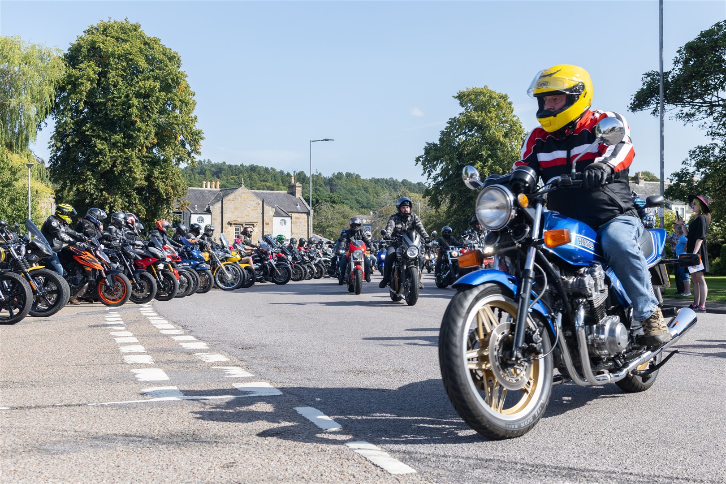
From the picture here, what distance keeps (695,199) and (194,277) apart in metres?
10.9

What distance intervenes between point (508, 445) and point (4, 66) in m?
40.3

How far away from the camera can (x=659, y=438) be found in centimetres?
405

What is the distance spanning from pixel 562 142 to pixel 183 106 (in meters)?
40.4

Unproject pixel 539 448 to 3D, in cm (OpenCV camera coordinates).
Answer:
(89, 104, 383)

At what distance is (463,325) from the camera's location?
3.73 m

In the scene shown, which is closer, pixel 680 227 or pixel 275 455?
pixel 275 455

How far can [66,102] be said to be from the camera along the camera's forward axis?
4038 cm

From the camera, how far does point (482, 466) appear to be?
3477 millimetres

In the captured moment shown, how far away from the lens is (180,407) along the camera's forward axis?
4.81 metres

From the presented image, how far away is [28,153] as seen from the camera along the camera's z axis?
39.8 meters

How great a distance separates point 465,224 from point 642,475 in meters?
48.7

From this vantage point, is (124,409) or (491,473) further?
(124,409)

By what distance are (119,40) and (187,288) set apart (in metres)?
30.3

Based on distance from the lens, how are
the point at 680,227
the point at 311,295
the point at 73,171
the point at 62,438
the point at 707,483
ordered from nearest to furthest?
the point at 707,483
the point at 62,438
the point at 680,227
the point at 311,295
the point at 73,171

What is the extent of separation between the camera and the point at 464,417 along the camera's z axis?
12.3 ft

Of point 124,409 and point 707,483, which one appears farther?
point 124,409

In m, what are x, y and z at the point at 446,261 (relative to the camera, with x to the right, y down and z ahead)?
(2.31, 0.53, 21.16)

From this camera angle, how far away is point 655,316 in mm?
4707

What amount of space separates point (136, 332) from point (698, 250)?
28.2 ft

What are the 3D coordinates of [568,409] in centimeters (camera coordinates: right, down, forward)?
(130, 106, 480)

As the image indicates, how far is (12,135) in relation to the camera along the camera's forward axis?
3825 centimetres

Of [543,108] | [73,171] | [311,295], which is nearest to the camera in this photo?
[543,108]
